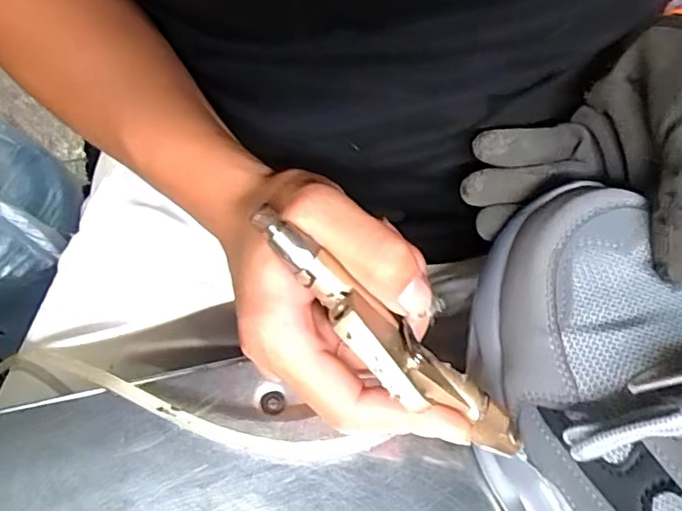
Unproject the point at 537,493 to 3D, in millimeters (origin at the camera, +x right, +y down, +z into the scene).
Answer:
(79, 96, 219)

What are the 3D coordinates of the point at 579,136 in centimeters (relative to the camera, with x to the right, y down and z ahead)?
(12.1, -6.1, 27.8)

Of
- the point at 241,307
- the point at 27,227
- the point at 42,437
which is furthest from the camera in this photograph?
the point at 27,227

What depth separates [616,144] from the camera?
26.5 cm

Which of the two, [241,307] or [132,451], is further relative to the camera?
[132,451]

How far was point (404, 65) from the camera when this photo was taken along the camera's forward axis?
0.880 feet

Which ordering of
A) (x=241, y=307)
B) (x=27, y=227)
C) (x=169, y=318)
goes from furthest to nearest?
(x=27, y=227) > (x=169, y=318) > (x=241, y=307)

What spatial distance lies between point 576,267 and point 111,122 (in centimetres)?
21.7

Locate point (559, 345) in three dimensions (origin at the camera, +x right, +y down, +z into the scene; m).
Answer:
(0.084, 0.035, 0.210)

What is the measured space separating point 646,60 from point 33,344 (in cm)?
37.8

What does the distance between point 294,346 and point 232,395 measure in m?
0.081

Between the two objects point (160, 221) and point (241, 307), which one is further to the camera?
point (160, 221)

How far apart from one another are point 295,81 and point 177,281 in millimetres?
157

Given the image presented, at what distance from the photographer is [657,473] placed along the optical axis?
0.180 meters

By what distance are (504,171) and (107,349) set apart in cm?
25.2

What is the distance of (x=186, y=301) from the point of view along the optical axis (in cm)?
36.0

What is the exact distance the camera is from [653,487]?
0.593 ft

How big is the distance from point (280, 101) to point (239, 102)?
22mm

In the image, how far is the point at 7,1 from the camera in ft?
0.874

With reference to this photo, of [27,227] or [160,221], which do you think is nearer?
[160,221]

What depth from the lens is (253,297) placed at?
0.198m

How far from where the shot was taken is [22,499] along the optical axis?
23.7 centimetres

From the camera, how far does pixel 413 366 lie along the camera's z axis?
0.601 ft
